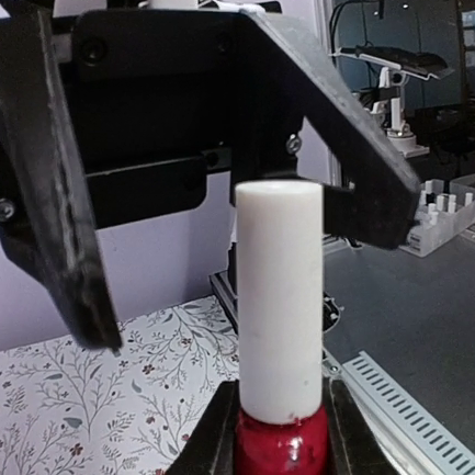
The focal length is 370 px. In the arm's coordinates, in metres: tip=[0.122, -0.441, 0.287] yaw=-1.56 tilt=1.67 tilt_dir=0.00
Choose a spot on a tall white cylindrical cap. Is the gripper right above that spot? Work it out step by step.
Tall white cylindrical cap: at (279, 294)
Spot straight below the gripper: below the image
Error right in the image ≈ 0.006 m
Error up in the image ≈ -0.020 m (as if seen from straight overhead; perspective puts the point's pixel above the landing spot)
Image right, in the arm's axes = (cos(yaw), sin(yaw)) = (cos(-1.56), sin(-1.56)) = (0.011, -1.000)
Image up, in the arm's axes = (-sin(yaw), cos(yaw)) = (1.000, 0.011)
Move = error right × image right + error up × image up = 0.006 × (0.011, -1.000) + (-0.020) × (1.000, 0.011) = (-0.020, -0.006) m
New position = tip + move = (0.122, -0.441) + (-0.020, -0.006) = (0.102, -0.447) m
Length of the move = √((-0.020)² + (-0.006)²) = 0.021 m
Lined up (within 0.02 m)? 0.021 ≥ 0.02, so no
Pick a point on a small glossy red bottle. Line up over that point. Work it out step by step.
Small glossy red bottle: at (281, 448)
Spot straight below the gripper: below the image
Error right in the image ≈ 0.003 m
Error up in the image ≈ -0.029 m (as if seen from straight overhead; perspective puts the point's pixel above the landing spot)
Image right, in the arm's axes = (cos(yaw), sin(yaw)) = (cos(-1.56), sin(-1.56)) = (0.011, -1.000)
Image up, in the arm's axes = (-sin(yaw), cos(yaw)) = (1.000, 0.011)
Move = error right × image right + error up × image up = 0.003 × (0.011, -1.000) + (-0.029) × (1.000, 0.011) = (-0.029, -0.003) m
New position = tip + move = (0.122, -0.441) + (-0.029, -0.003) = (0.093, -0.444) m
Length of the move = √((-0.029)² + (-0.003)²) = 0.029 m
Lined up to begin with (within 0.02 m)? 0.029 ≥ 0.02, so no
